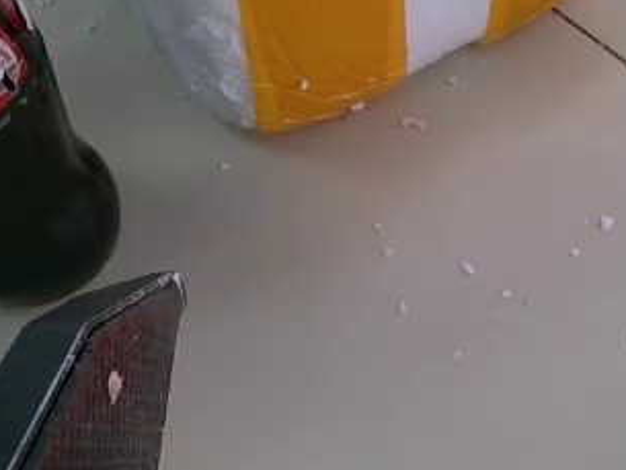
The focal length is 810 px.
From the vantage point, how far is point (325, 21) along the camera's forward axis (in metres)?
0.23

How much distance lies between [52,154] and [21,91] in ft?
0.08

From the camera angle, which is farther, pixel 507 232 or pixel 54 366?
pixel 507 232

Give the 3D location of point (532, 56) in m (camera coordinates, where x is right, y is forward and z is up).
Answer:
(0.080, 0.294, 0.065)

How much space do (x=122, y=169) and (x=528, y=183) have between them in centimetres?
13.7

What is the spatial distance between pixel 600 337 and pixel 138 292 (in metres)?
0.18

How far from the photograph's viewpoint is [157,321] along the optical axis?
95mm

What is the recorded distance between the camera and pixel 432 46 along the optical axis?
0.878 feet

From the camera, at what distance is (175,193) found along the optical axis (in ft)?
0.89

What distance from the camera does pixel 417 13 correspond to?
0.25 metres

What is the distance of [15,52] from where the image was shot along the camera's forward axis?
190 millimetres

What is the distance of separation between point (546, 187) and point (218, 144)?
0.11 meters

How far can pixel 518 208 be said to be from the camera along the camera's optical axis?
262mm

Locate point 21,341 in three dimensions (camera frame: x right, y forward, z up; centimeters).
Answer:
(-2.8, 7.7, -1.0)

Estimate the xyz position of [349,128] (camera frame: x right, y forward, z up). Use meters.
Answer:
(0.013, 0.279, 0.036)

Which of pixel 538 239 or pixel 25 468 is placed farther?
pixel 538 239

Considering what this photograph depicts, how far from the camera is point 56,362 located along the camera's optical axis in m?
0.07

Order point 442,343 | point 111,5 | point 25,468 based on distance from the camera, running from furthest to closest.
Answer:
1. point 111,5
2. point 442,343
3. point 25,468

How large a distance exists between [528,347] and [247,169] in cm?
10.9

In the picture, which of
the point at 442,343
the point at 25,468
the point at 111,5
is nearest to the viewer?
the point at 25,468

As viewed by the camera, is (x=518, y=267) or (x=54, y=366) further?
(x=518, y=267)

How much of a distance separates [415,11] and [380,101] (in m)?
0.04

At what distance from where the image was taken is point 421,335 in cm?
24.1
